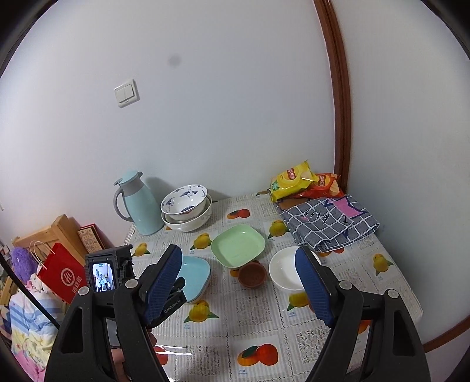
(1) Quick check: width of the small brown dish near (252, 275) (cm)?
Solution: Approx. 7 cm
